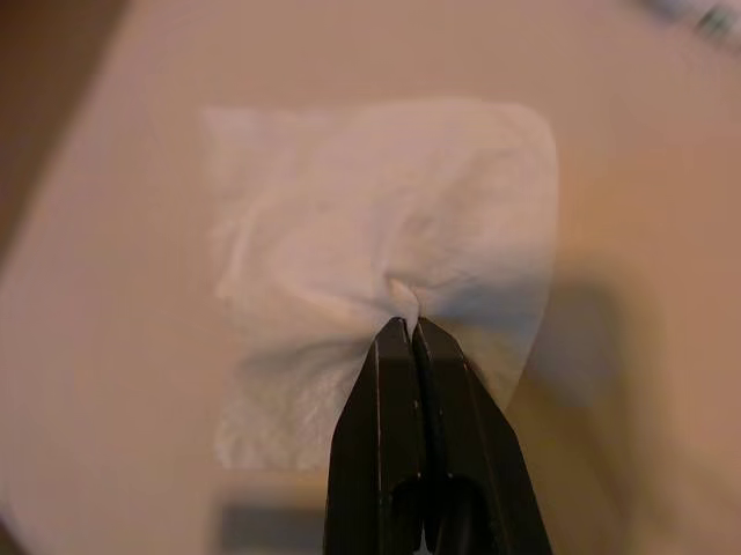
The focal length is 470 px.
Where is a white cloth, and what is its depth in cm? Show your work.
Location: (361, 216)
Endpoints: (217, 289), (549, 277)
Span in pixels = √((549 − 217)² + (289 − 277)²) = 332 px
True span ≈ 7.5 cm
Depth = focal length × true span ÷ span in pixels = 470 × 7.5 ÷ 332 = 10.6 cm
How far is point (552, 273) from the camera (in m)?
0.106
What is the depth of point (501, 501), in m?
0.061
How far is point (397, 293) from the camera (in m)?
0.102
